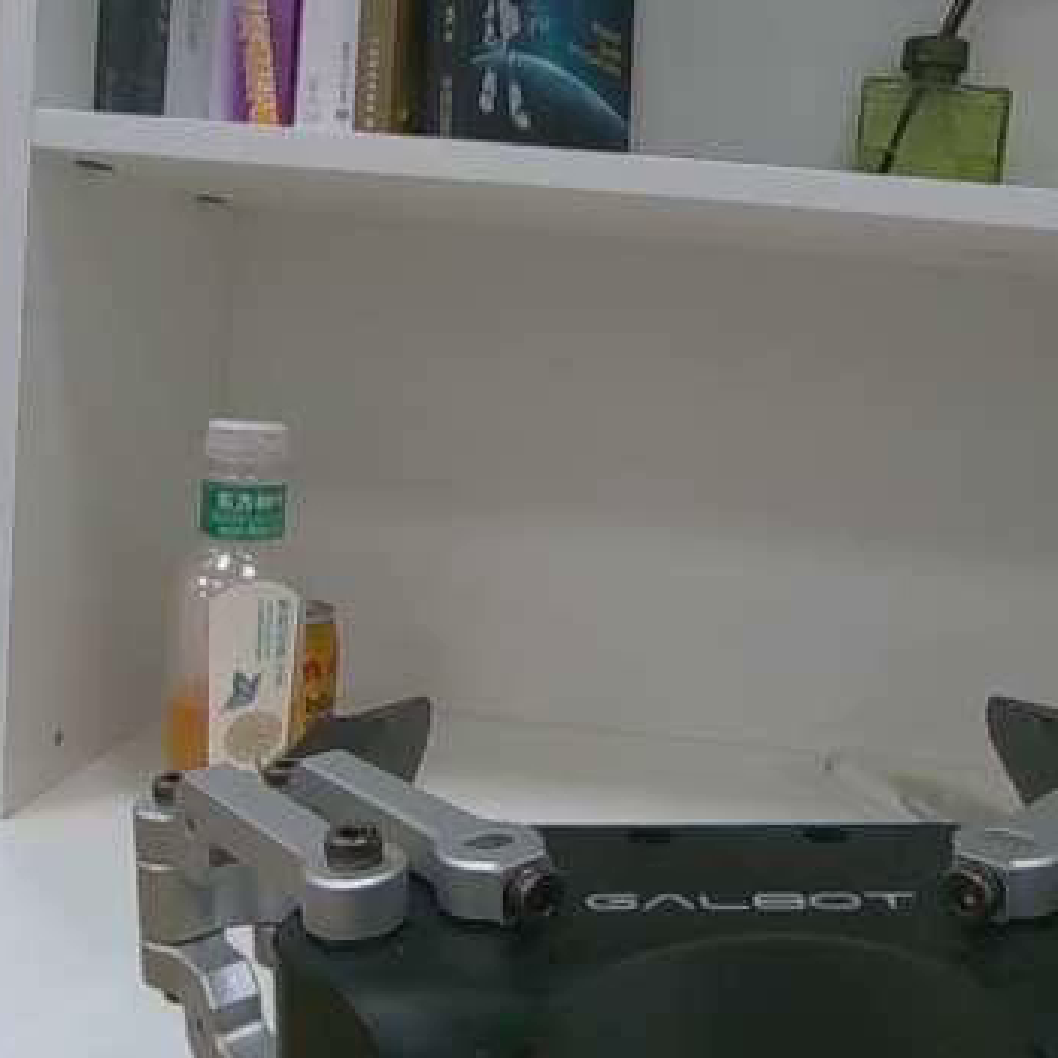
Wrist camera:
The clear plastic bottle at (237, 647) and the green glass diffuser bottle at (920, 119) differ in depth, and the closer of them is the clear plastic bottle.
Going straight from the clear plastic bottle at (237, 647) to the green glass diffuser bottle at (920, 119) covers four hundred eighty-three millimetres.
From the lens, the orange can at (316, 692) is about six hundred fifty-seven millimetres away.
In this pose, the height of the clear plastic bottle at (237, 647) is one hundred ninety-four millimetres.
